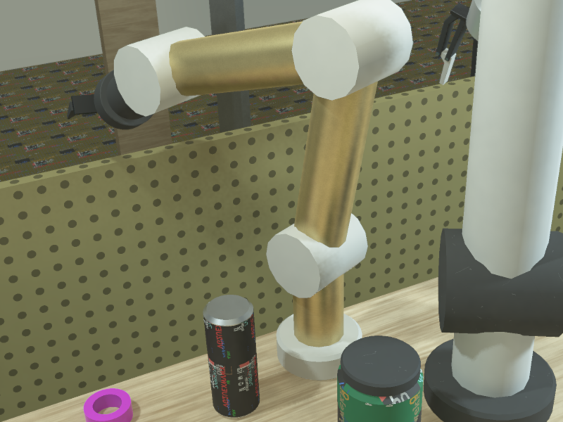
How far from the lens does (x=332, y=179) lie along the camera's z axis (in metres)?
0.800

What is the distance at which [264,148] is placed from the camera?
117.6 centimetres

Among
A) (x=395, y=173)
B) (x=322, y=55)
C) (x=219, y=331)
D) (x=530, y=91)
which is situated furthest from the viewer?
(x=395, y=173)

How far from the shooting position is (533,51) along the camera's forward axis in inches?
25.64

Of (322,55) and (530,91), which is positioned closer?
(530,91)

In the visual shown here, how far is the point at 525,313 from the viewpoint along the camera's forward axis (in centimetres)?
76.5

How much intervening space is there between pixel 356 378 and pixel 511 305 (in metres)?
0.168

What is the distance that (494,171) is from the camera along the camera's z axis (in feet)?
2.350

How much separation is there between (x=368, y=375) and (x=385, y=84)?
3.776m

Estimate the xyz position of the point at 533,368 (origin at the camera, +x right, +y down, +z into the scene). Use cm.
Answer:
(27.7, 17.4, 87.3)

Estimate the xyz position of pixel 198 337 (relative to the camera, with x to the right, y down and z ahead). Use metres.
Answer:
(-0.133, 0.204, 1.272)

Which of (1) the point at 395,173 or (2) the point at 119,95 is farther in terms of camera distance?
(1) the point at 395,173

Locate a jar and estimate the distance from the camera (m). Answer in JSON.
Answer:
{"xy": [379, 381], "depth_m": 0.732}

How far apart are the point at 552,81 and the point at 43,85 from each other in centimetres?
428.6

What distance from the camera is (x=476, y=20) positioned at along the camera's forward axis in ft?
3.155

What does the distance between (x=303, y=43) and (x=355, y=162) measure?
13.6 centimetres

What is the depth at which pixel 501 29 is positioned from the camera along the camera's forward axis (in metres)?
0.656

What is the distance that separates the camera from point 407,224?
137.1 centimetres
